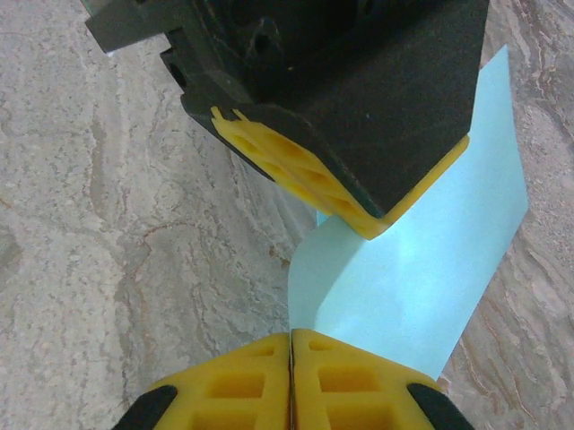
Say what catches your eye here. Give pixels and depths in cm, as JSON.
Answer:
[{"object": "paper", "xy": [421, 269], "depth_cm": 14.7}]

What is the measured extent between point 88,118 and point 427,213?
153 millimetres

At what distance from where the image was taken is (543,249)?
0.202m

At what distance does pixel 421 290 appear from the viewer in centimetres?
14.8

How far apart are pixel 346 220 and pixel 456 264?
92 millimetres

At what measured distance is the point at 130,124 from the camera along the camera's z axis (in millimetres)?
158

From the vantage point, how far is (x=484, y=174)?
0.176 meters

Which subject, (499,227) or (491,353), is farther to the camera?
(499,227)

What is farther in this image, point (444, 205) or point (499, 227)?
point (499, 227)

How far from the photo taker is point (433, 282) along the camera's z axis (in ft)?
0.499

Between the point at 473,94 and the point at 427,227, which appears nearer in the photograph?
the point at 473,94

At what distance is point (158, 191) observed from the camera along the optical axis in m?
0.149

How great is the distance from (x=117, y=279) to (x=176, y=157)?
0.059 meters

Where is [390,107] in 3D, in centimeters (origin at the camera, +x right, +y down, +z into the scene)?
(1.9, -2.0, 6.5)

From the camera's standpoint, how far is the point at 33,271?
0.406 ft

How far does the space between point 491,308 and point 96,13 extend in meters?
0.197

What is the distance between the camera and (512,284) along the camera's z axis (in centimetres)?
18.5

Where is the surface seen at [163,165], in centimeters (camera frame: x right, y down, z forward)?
(-5.5, -2.2, 15.5)
